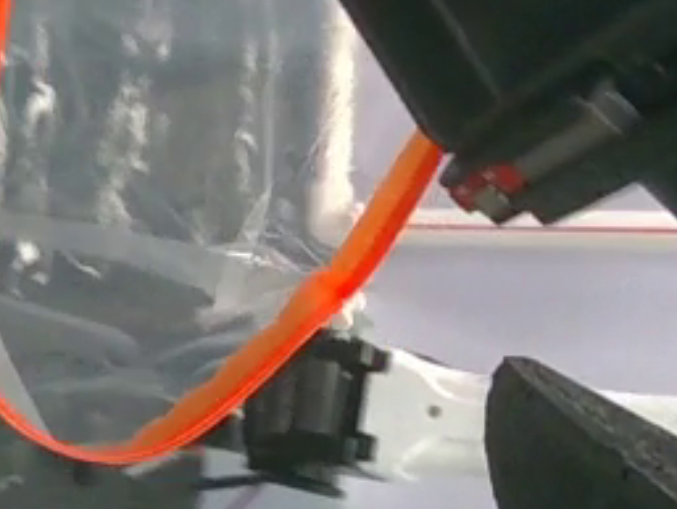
Is the gap between the camera and point (111, 507) smaller than 100 centimetres?
Answer:
Yes.
How far is point (401, 209) from where the picture was taken (cm)?
Answer:
30.5 centimetres.
Is point (662, 299) nearer than 110 centimetres to the camera or not?
Answer:
Yes.
point (641, 489) or point (536, 507) nearer to camera
Answer:
Point (641, 489).
Depth of point (514, 415) from the viewer (cm)?
Answer:
14.3 centimetres.
please estimate depth for point (599, 77)
In cm, please.
Answer:
24.0 centimetres.
Find the distance between point (599, 77) and point (662, 299). In cm, please.
Answer:
64.9 centimetres.
